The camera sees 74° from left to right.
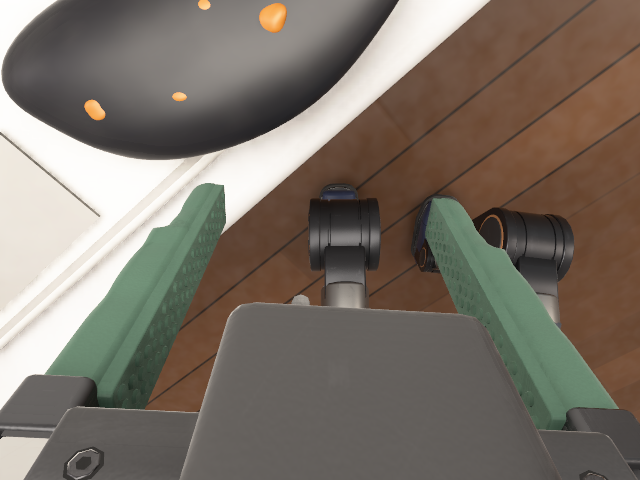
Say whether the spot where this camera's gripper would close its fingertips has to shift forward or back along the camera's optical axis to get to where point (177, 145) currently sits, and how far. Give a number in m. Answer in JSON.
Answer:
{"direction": "forward", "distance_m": 0.031}

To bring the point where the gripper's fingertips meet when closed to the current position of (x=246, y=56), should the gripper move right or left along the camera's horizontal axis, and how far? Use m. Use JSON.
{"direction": "left", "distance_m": 0.034}

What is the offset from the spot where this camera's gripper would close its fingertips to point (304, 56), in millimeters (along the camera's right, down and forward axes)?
(-9, -65, 8)

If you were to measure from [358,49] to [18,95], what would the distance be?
158mm

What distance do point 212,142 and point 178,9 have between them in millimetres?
55

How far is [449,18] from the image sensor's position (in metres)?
0.212

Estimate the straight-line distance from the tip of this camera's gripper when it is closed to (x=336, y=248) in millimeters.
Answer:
435

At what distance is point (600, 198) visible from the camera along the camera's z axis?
3.462 ft

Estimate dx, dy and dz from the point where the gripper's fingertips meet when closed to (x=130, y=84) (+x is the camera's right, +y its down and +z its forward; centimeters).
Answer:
(-8.5, -5.6, 1.5)

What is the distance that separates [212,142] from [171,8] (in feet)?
0.185

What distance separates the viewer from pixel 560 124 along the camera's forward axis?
0.966 meters

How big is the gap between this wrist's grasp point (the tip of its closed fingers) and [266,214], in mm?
935

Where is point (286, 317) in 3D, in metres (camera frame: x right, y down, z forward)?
(-0.004, 0.009, 0.048)

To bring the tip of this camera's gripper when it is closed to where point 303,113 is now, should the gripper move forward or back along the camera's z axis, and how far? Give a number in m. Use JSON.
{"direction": "forward", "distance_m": 0.067}

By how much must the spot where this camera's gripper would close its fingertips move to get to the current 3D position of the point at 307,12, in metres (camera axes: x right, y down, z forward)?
(-0.008, -0.079, 0.001)

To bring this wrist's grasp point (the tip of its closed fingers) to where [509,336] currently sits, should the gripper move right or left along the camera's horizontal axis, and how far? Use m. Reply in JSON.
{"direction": "right", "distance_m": 0.041}

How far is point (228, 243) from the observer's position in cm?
113.6

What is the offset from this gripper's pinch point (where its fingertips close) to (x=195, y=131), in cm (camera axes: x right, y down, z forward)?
(-6.0, -3.8, 2.5)

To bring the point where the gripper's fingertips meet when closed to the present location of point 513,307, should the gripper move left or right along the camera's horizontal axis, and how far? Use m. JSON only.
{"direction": "right", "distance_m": 0.045}

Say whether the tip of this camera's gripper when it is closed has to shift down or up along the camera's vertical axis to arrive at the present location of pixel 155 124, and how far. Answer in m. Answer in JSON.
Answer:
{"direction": "up", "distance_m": 0.040}
